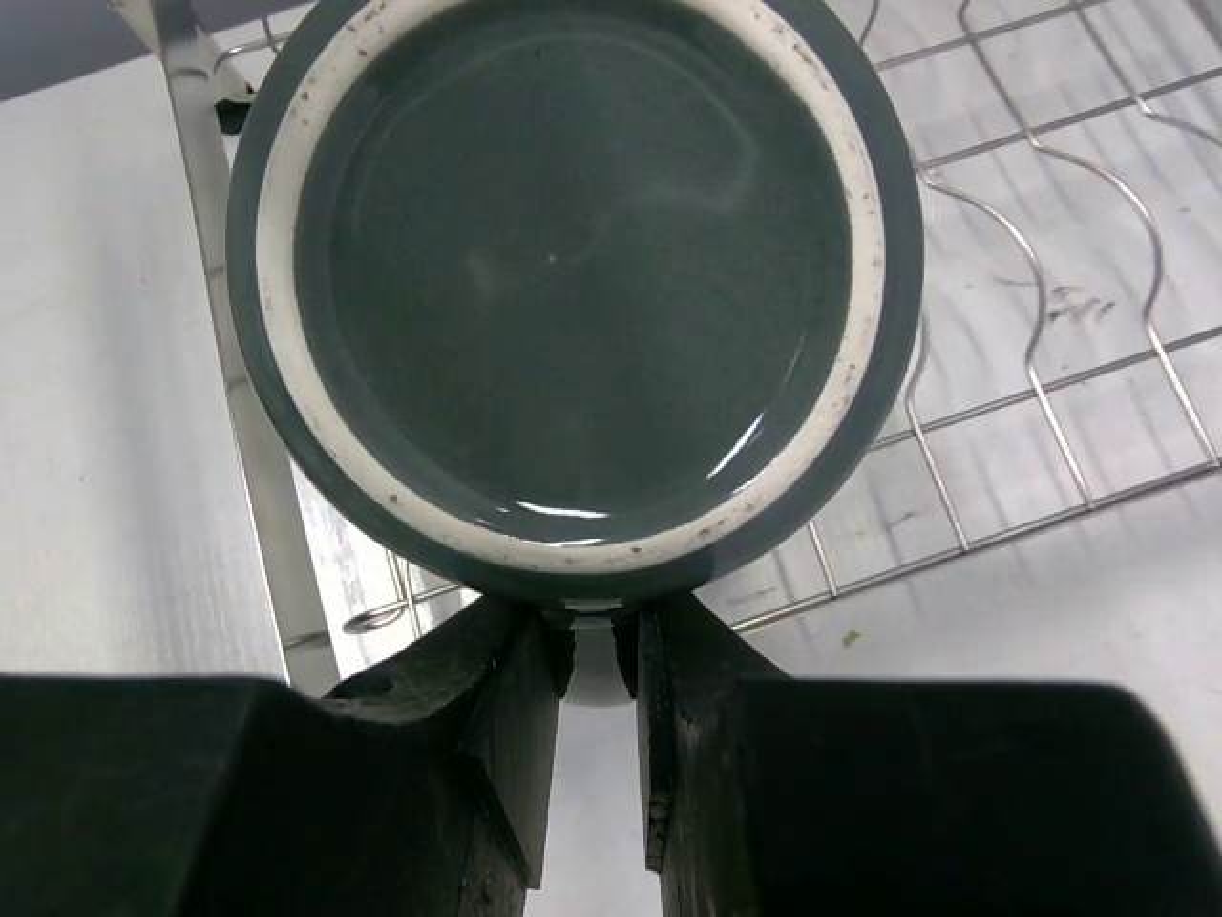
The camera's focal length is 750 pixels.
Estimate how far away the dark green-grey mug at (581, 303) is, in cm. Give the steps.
Actual size ≈ 7.9 cm
Edges: (233, 303), (919, 303)
Size in the image = 919 - 233 = 686 px
Distance from the camera = focal length · actual size / size in the image = 750 · 7.9 / 686 = 8.6 cm
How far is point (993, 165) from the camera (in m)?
0.296
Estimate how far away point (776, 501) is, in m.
0.090
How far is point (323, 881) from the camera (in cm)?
3.3
